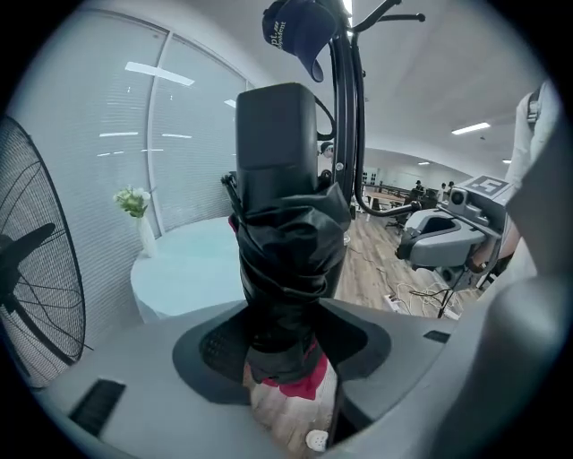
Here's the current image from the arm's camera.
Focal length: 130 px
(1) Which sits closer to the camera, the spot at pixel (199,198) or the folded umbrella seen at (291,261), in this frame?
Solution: folded umbrella seen at (291,261)
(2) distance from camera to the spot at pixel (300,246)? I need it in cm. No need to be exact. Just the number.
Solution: 7
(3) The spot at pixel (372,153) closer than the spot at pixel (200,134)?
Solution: Nope
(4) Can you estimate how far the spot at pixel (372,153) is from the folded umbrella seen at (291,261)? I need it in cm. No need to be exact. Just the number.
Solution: 488
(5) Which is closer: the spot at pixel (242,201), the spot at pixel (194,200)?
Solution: spot at pixel (242,201)
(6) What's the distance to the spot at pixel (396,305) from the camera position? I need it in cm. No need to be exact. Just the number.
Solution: 106
